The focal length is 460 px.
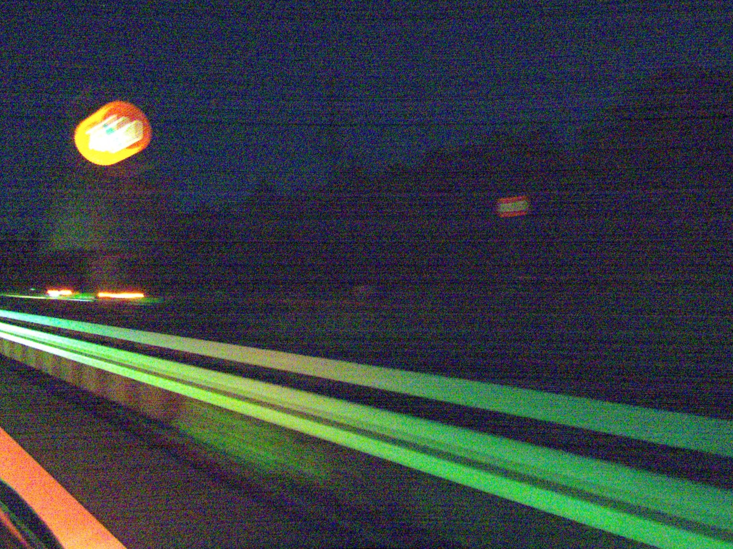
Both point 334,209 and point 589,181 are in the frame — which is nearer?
point 589,181

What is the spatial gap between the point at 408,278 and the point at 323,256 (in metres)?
8.91

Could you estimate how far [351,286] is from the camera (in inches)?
1470

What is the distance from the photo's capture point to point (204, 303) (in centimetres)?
4279

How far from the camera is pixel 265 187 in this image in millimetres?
50308

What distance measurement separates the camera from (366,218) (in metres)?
39.4

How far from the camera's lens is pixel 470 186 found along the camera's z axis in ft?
123

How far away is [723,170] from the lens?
78.4ft

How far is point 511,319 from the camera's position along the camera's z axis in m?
22.6

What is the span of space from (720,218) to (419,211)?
18.4m

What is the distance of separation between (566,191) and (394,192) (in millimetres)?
15443

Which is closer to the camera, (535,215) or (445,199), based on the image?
(535,215)

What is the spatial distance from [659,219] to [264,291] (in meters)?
32.3

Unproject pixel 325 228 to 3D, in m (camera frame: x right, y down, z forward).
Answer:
(-3.39, -3.77, 38.50)

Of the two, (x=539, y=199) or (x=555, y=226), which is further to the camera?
(x=539, y=199)

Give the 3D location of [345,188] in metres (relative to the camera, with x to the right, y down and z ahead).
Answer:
(-1.85, -7.24, 39.43)

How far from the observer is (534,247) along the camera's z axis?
89.8 ft

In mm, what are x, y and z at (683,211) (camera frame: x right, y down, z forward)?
(15421, -2990, 22023)

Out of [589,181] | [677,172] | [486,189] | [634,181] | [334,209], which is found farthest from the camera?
[334,209]

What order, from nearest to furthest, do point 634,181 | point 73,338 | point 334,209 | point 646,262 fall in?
point 73,338 < point 646,262 < point 634,181 < point 334,209

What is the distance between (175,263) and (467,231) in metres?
40.2

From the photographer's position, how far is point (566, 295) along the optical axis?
2503 centimetres

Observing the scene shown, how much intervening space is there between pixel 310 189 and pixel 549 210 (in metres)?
25.0
